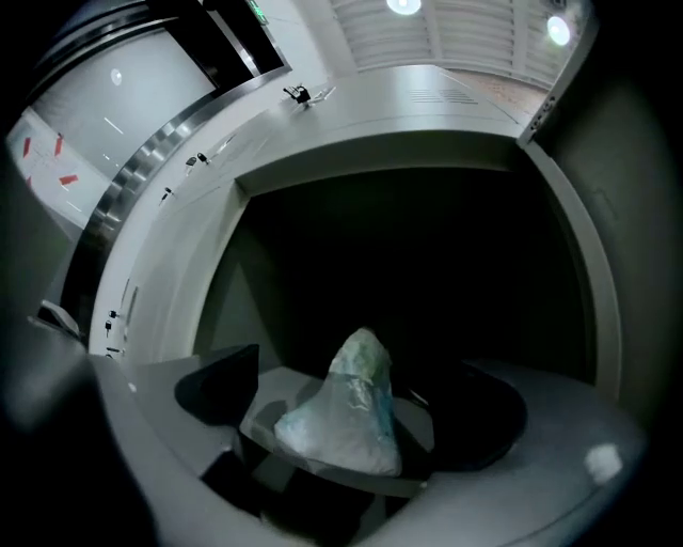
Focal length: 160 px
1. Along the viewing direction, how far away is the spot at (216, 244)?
5.0 in
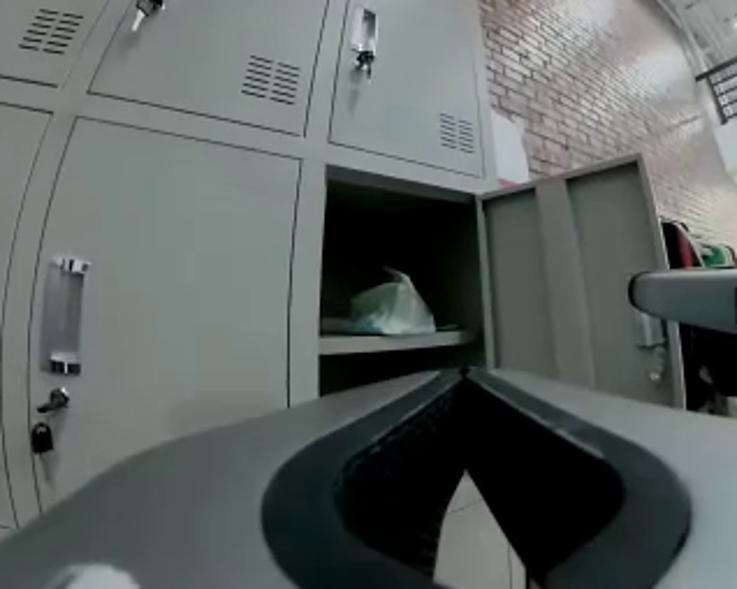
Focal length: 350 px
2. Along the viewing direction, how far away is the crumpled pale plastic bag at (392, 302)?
19.7 in
